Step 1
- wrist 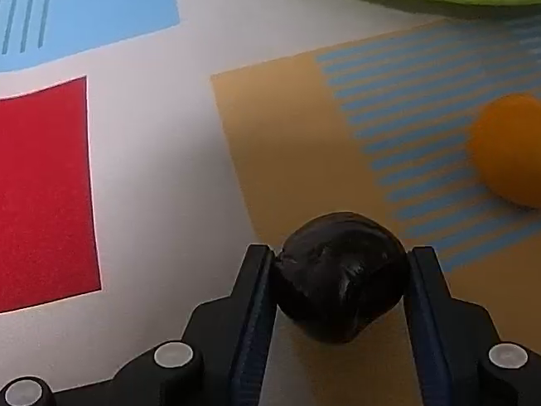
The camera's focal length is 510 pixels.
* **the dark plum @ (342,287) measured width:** 3 cm
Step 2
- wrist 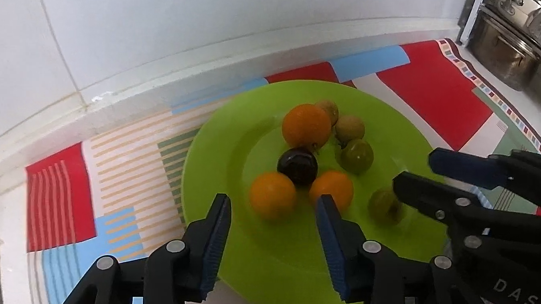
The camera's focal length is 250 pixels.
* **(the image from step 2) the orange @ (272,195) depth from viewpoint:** 16 cm
